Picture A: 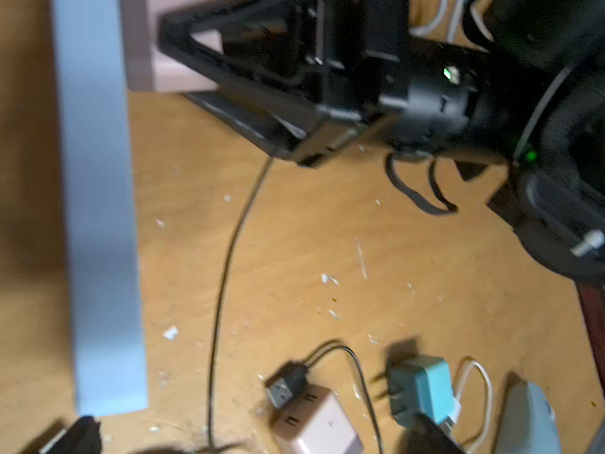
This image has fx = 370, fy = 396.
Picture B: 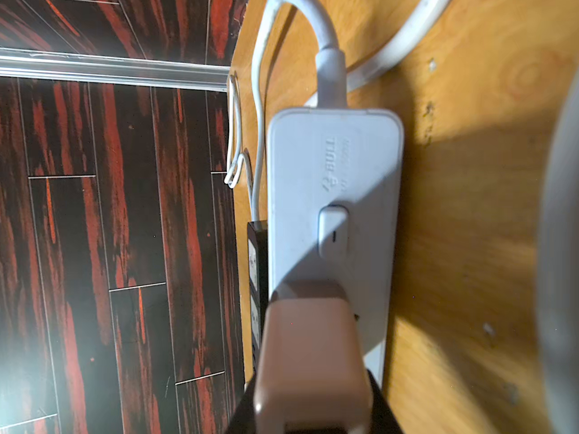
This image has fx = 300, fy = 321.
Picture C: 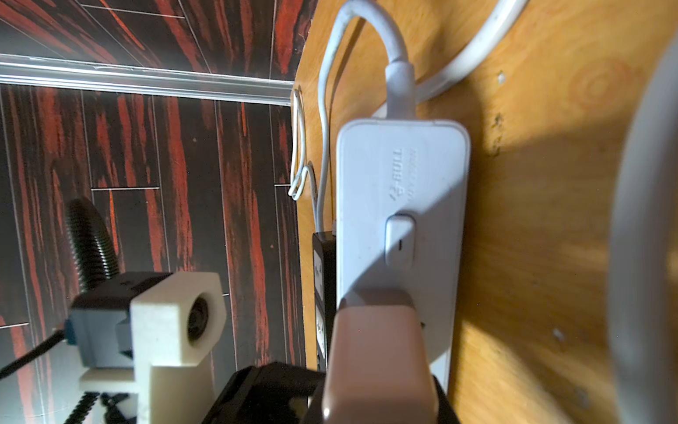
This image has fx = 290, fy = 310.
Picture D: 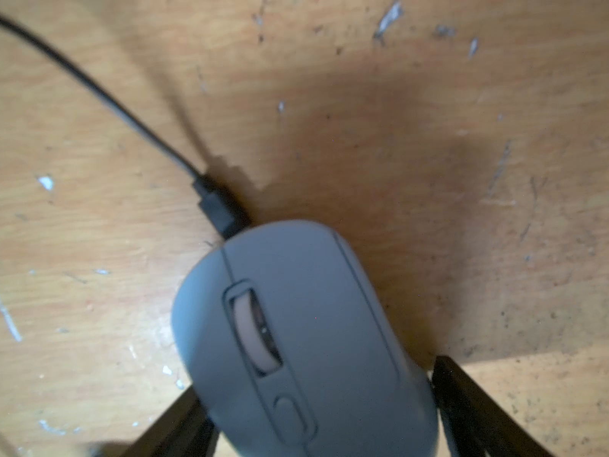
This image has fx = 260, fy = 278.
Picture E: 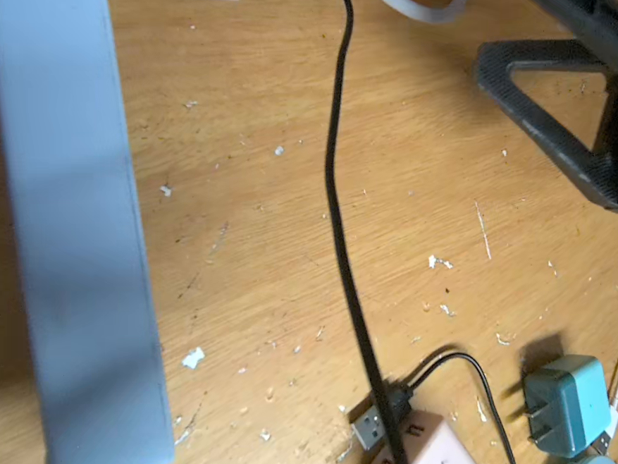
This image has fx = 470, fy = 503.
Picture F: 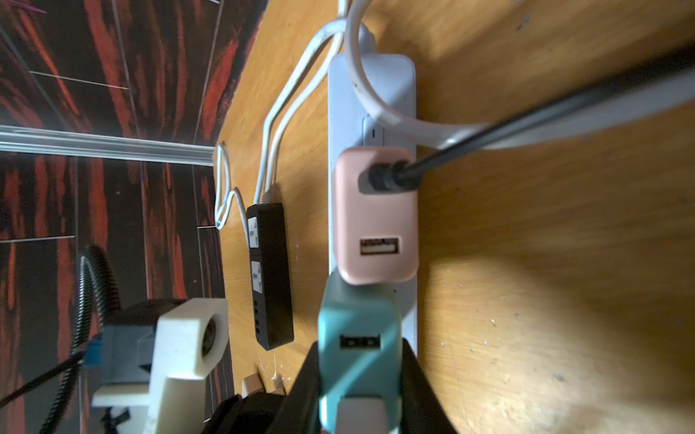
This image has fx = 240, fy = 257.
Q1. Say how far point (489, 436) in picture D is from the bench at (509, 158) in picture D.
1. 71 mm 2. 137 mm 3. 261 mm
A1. 1. 71 mm

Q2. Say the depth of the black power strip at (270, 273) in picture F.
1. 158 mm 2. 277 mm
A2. 2. 277 mm

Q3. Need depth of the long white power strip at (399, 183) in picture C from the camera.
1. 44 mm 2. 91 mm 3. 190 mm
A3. 2. 91 mm

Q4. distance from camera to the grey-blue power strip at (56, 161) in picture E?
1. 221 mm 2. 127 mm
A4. 2. 127 mm

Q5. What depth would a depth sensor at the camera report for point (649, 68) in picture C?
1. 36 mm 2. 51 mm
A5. 2. 51 mm

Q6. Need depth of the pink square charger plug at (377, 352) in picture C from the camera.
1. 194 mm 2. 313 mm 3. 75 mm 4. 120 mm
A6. 3. 75 mm

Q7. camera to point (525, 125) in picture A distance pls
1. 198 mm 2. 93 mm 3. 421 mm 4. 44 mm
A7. 1. 198 mm

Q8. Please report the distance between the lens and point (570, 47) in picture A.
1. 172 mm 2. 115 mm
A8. 1. 172 mm

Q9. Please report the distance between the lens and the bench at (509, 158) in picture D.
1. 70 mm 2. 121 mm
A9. 1. 70 mm

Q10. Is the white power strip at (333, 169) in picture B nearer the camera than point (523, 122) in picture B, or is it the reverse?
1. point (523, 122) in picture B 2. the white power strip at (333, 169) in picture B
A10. 1. point (523, 122) in picture B

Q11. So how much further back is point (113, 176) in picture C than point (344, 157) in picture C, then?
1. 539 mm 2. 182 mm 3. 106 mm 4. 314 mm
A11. 1. 539 mm

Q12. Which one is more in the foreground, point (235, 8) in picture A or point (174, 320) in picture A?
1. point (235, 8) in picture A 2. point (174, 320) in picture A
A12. 1. point (235, 8) in picture A

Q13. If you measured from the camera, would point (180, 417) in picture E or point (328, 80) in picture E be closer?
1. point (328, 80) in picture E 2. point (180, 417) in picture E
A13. 2. point (180, 417) in picture E

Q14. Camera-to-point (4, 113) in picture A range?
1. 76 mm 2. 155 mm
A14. 2. 155 mm

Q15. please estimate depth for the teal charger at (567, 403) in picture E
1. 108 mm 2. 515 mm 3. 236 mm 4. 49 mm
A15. 3. 236 mm

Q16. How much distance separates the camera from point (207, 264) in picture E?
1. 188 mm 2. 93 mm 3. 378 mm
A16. 1. 188 mm

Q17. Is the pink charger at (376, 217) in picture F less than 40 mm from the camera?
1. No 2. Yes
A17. 1. No

